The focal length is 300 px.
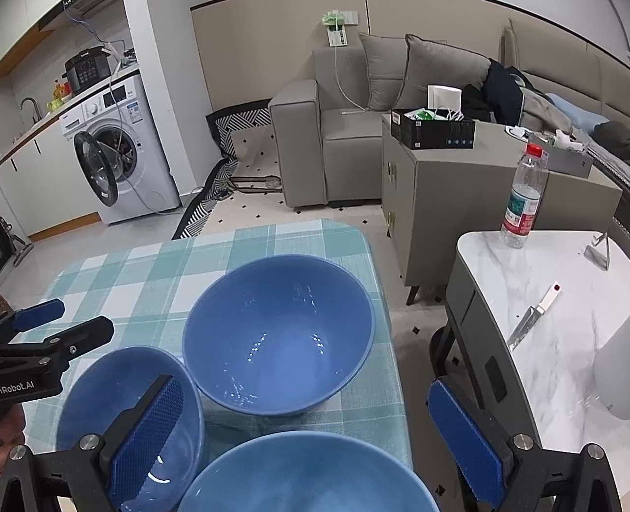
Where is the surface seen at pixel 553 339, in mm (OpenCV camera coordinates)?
(396, 121, 362)

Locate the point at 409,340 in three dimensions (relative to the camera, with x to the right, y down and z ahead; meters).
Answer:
(0.273, 0.237, 0.802)

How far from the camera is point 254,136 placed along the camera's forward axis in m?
1.86

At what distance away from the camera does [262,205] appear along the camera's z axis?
1.48m

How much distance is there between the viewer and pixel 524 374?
12.99 inches

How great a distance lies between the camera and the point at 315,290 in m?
0.30

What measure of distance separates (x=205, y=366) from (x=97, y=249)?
1701mm

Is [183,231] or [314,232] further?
[183,231]

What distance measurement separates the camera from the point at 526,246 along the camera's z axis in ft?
1.77

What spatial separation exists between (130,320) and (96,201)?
1681 mm

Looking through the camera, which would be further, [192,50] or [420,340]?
[192,50]

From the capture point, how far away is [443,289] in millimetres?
932

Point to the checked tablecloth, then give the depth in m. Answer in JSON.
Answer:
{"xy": [136, 275], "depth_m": 0.455}

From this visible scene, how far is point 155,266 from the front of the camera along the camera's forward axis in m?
0.47

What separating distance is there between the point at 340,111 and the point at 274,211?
650mm

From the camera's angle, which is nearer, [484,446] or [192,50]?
[484,446]

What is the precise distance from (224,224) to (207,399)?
1.19 meters

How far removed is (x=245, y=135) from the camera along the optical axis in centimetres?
185.7
